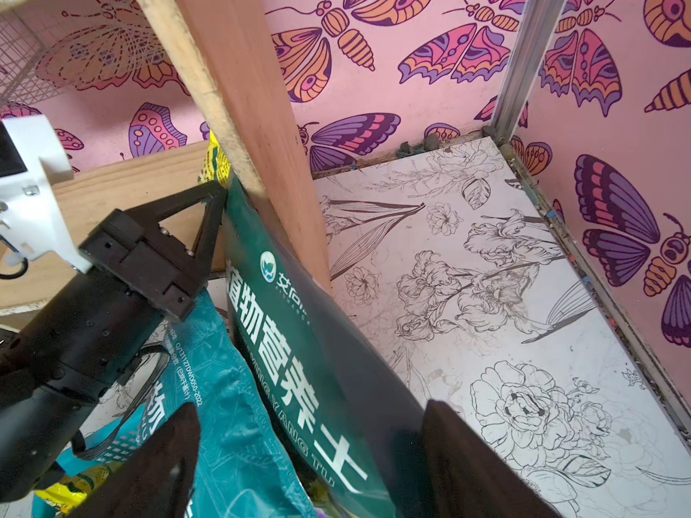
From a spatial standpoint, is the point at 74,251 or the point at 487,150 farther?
the point at 487,150

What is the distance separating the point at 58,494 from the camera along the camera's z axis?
240 millimetres

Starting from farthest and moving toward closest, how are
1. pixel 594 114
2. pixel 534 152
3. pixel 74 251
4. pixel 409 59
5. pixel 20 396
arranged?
1. pixel 534 152
2. pixel 409 59
3. pixel 594 114
4. pixel 74 251
5. pixel 20 396

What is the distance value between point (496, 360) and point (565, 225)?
10.81 inches

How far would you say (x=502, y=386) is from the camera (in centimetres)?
39.2

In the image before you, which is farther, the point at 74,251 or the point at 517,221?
the point at 517,221

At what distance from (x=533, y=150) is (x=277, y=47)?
484 millimetres

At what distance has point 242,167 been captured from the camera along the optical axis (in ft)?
0.562

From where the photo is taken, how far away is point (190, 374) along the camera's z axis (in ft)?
0.714

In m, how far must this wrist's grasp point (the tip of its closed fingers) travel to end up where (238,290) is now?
0.127

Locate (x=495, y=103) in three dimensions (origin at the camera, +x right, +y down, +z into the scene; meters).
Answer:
(0.282, -0.278, 0.588)

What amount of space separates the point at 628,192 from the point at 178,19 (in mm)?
521

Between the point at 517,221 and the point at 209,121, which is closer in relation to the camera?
the point at 209,121

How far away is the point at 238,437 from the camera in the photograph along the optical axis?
187mm

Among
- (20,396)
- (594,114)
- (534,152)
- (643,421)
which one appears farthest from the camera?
(534,152)

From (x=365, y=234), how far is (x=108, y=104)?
1.580 ft

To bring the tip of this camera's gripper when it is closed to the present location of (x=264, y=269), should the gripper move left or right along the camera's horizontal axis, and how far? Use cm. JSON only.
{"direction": "left", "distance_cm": 3.7}

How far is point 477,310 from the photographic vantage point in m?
0.440

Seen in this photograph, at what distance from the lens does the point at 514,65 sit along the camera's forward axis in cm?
52.7

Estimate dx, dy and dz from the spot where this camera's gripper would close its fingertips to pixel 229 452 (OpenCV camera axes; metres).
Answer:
(-0.066, 0.069, 0.090)

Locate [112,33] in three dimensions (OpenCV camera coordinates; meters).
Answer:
(-0.334, -0.302, 0.375)

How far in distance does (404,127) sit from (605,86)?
0.937 feet

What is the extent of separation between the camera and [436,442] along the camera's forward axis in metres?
0.087

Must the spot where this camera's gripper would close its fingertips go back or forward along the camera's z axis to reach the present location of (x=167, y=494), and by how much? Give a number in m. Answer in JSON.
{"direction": "back", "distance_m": 0.022}

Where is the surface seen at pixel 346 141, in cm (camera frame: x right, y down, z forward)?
(-0.2, -22.4, 59.5)

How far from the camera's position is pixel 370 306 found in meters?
0.461

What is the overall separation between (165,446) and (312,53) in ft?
1.732
